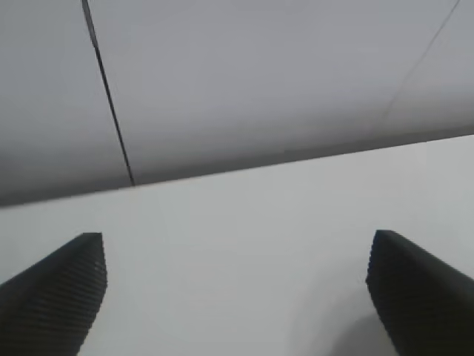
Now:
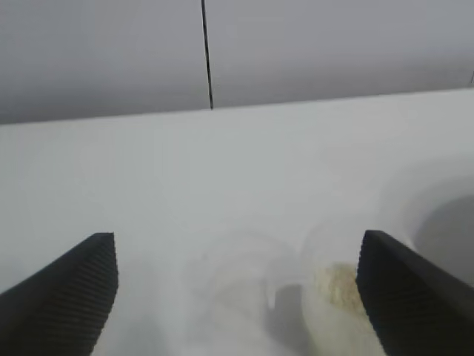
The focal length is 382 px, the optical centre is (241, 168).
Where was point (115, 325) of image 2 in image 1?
out of view
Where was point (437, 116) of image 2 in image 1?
[335, 204]
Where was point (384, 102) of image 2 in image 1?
[291, 181]
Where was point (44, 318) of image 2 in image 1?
on the gripper
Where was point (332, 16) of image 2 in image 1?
[246, 92]
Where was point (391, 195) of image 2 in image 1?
[288, 321]
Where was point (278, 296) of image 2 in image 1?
out of view
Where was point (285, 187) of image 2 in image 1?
[196, 316]
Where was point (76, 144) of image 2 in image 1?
out of view
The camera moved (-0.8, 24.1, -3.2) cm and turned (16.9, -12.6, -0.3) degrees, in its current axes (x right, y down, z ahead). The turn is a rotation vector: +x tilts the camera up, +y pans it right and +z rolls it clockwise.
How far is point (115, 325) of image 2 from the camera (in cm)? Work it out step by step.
In image 1: out of view, so can't triangulate
Depth ≈ 26.3 cm
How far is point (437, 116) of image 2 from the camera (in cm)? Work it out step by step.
In image 1: (335, 204)
Lens distortion: small
Without the rotation = (335, 204) rotated by (-16.9, 12.6, 0.3) degrees = (443, 335)
Shift in y = 335 − 116 = 219 px
Pixels from centre = 335 − 168 = 167 px
Depth = (focal length × move down − pixels from centre × move ahead) ÷ shift = (382 × 24.1 − 167 × (-3.2)) ÷ 219 = (9206.2 − (-534.4)) ÷ 219 = 9740.6 ÷ 219 = 44.5 cm
